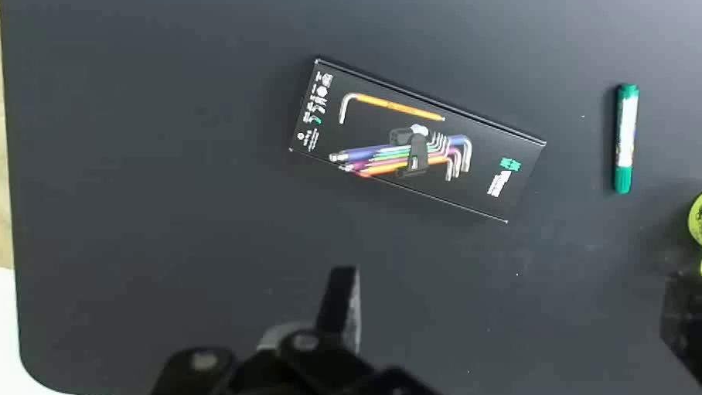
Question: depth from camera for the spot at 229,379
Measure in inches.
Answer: Around 4.1 inches

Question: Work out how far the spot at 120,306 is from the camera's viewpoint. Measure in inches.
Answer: Around 27.6 inches

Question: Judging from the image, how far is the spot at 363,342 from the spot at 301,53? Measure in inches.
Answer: Around 14.1 inches

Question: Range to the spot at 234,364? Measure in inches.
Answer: Around 4.3 inches

